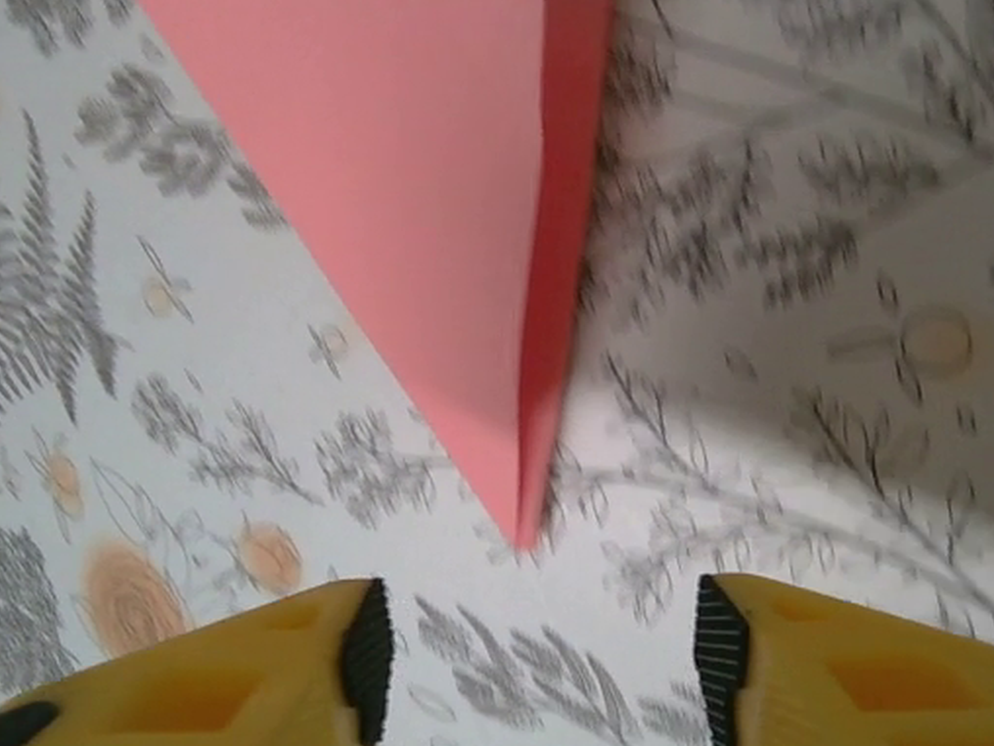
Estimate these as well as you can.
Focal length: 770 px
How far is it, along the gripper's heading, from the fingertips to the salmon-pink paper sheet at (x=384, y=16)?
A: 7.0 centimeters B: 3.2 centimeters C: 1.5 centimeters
A
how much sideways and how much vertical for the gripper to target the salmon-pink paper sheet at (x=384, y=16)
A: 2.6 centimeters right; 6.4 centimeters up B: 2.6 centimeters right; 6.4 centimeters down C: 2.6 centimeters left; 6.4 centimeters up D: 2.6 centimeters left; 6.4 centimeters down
C
